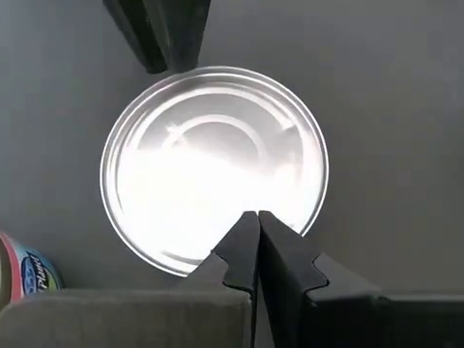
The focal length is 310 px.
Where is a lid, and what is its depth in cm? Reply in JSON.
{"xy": [217, 153], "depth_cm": 11.8}
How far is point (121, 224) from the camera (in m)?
0.110
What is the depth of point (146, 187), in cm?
11.3
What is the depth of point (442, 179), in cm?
12.6
